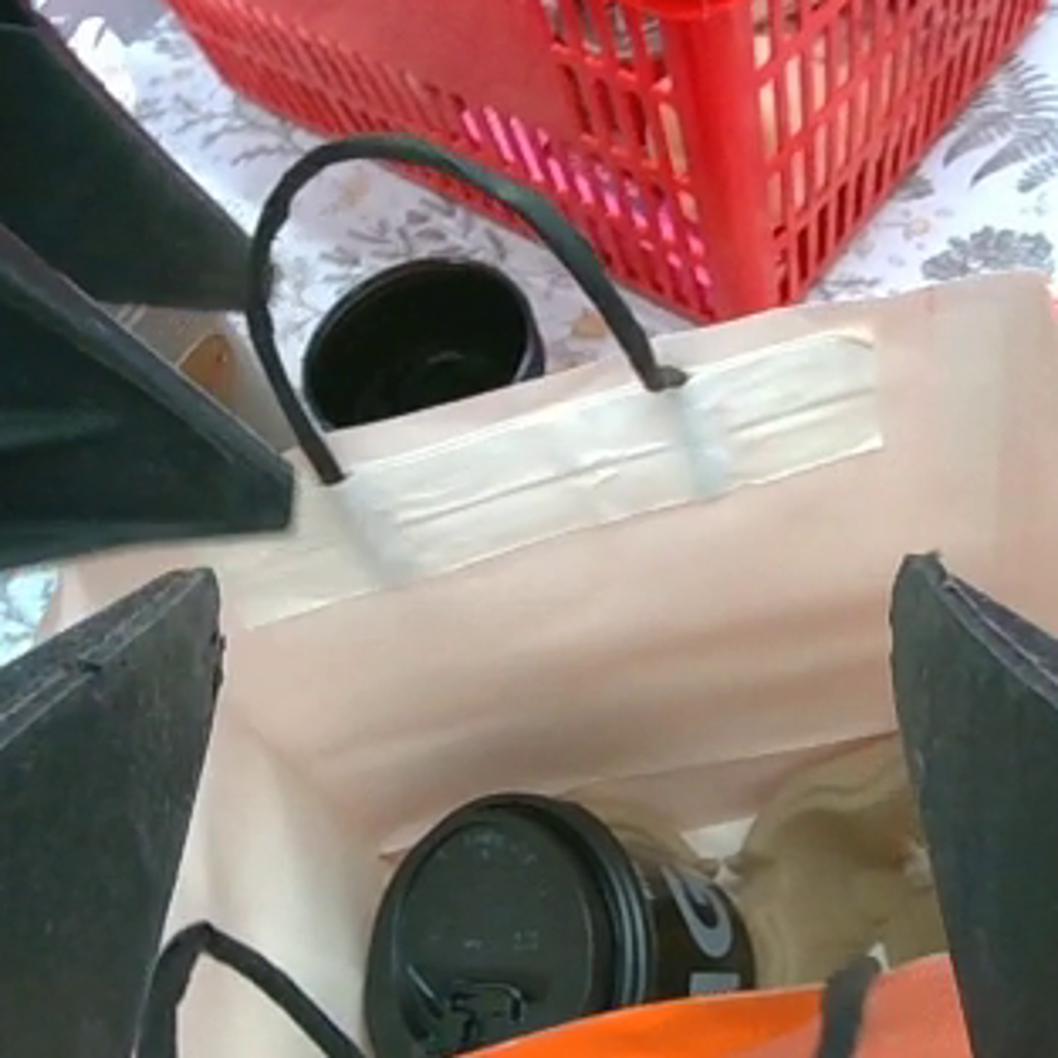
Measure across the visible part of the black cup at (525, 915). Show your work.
Actual size ~ 9.4 cm
Endpoints: (369, 954), (697, 873)
Size in pixels = sqrt((697 - 369)**2 + (954 - 873)**2) = 338 px
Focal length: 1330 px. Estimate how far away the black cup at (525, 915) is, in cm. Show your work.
Distance from the camera = focal length * actual size / size in pixels = 1330 * 9.4 / 338 = 37.0 cm
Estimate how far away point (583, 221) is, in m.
0.586
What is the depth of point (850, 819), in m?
0.428
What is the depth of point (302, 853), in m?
0.349
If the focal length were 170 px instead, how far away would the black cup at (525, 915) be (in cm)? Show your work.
Distance from the camera = focal length * actual size / size in pixels = 170 * 9.4 / 338 = 4.7 cm
